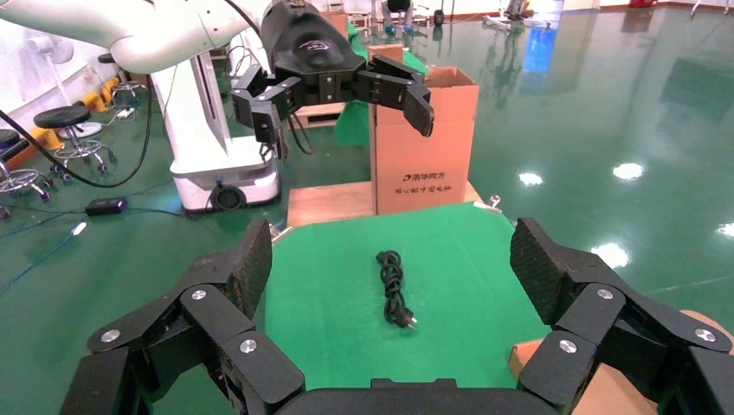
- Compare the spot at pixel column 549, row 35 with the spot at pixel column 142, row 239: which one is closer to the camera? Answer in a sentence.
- Between the spot at pixel column 549, row 35 and the spot at pixel column 142, row 239, the one that comes first in depth is the spot at pixel column 142, row 239.
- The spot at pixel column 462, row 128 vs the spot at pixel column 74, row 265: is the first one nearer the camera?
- yes
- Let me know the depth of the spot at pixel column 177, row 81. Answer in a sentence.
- From where the picture was taken, the spot at pixel column 177, row 81 is about 6.4 feet away.
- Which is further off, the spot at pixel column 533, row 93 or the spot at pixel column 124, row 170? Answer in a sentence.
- Comparing how far the spot at pixel column 533, row 93 and the spot at pixel column 124, row 170 are from the camera, the farther is the spot at pixel column 533, row 93.
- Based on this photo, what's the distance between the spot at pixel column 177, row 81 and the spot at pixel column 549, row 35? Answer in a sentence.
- The vector from the spot at pixel column 177, row 81 to the spot at pixel column 549, row 35 has a length of 16.3 feet.
